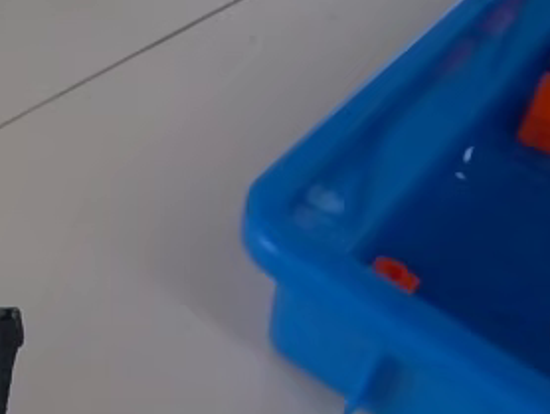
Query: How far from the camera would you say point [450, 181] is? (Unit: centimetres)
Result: approx. 28.3 centimetres
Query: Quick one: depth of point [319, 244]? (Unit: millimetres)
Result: approx. 180 millimetres
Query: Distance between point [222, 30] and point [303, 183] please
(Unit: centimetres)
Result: approx. 15.5 centimetres
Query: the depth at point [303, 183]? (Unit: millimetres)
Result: approx. 195 millimetres
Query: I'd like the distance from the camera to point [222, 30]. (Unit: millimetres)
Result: approx. 332 millimetres
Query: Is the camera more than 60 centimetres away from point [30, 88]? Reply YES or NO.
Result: NO
